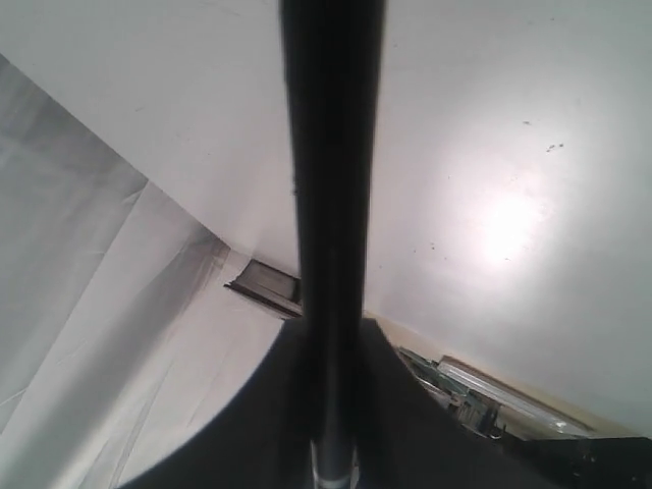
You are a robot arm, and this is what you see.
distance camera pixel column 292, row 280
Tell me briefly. Roughly 87.3 centimetres from the viewpoint.
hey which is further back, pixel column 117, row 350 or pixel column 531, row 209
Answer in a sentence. Pixel column 117, row 350 is further.
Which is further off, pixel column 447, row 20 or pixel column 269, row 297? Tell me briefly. Looks like pixel column 269, row 297.
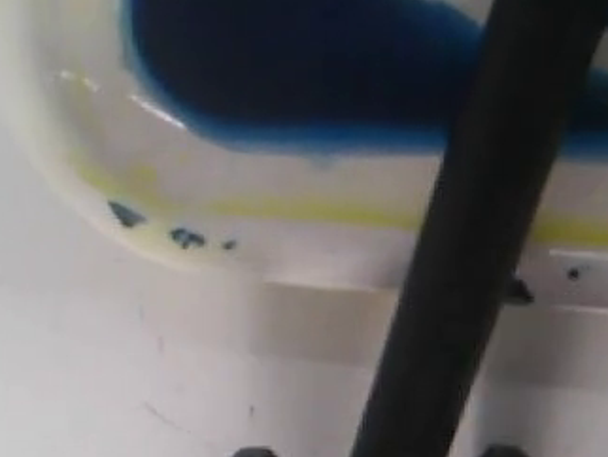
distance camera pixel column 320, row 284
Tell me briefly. Roughly 11.8 centimetres from the viewpoint.
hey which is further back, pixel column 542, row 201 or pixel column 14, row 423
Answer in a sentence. Pixel column 14, row 423 is further.
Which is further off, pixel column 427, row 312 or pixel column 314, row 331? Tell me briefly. Looks like pixel column 314, row 331.
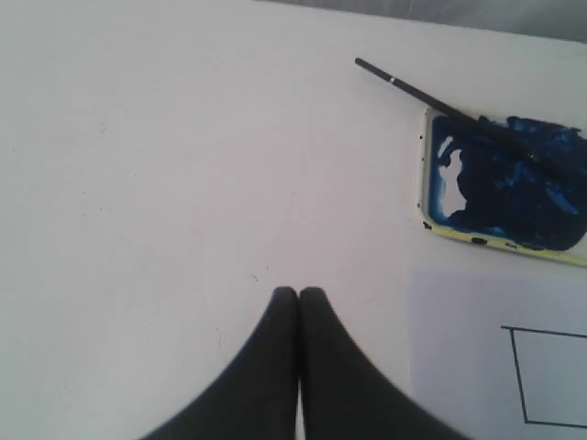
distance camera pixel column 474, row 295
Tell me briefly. Roughly 44.5 centimetres from the viewpoint.
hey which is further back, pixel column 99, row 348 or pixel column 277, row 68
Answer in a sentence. Pixel column 277, row 68 is further.
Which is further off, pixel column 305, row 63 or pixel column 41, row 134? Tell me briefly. Looks like pixel column 305, row 63.
